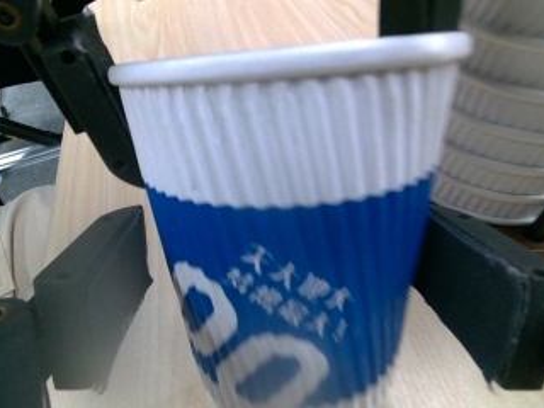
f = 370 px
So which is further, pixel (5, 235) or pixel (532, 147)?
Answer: pixel (5, 235)
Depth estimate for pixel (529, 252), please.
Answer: ~0.074 meters
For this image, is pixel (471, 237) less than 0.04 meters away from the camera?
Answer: no
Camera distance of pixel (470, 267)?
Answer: ~0.077 meters
